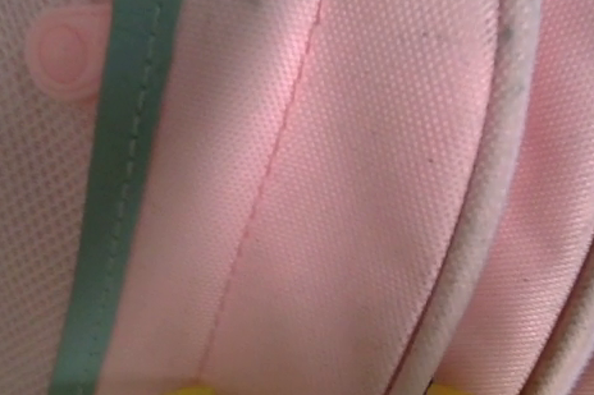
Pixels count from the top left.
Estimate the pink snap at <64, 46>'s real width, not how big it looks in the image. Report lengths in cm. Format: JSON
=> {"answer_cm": 1.3}
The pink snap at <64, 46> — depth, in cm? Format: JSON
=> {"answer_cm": 7.7}
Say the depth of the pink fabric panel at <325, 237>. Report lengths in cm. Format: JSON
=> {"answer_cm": 7.8}
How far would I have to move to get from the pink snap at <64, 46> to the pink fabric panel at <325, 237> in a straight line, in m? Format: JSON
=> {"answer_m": 0.050}
